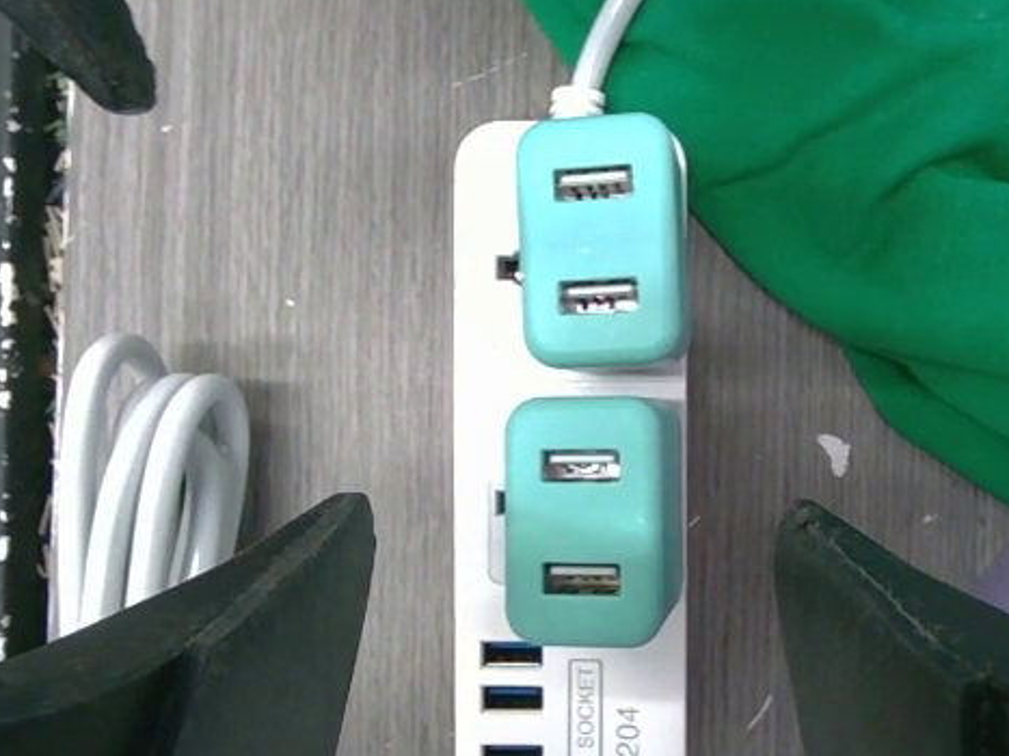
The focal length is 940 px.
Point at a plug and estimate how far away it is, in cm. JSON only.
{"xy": [593, 446], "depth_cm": 14.8}
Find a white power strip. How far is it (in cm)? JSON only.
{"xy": [586, 750], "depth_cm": 19.4}
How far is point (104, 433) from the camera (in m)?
0.189
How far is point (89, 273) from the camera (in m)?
0.229
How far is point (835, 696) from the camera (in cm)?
11.3
